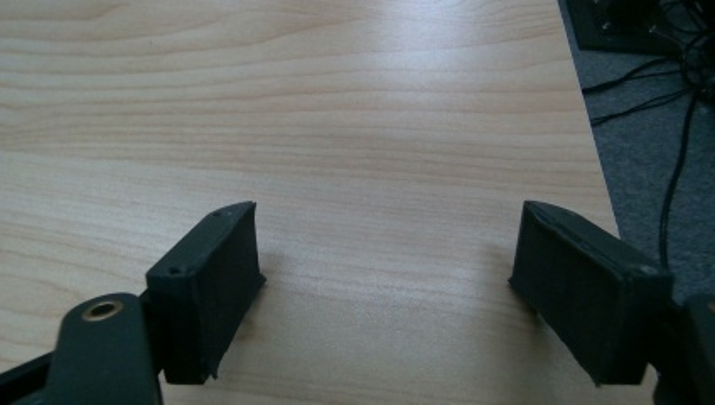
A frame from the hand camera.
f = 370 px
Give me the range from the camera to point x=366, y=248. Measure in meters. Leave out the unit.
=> 0.111
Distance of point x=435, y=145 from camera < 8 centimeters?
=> no
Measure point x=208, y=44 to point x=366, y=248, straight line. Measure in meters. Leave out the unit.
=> 0.113
